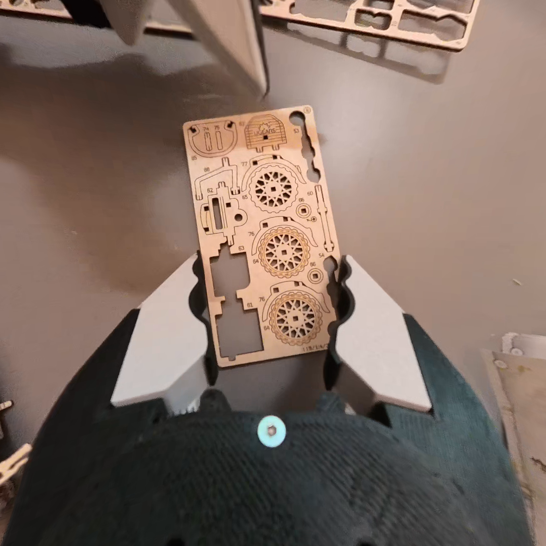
Camera distance of the point at x=405, y=144?
=> 15.8 cm
What's the distance from my viewpoint to the small wooden parts sheet at pixel x=266, y=224?
=> 15.4 cm
whether the point at x=535, y=364 is farther from the viewer than the grey table at pixel x=413, y=206
(yes/no)
=> no
Is the point at x=207, y=532 located more distant from the camera compared to the point at x=165, y=106? (yes/no)
=> no
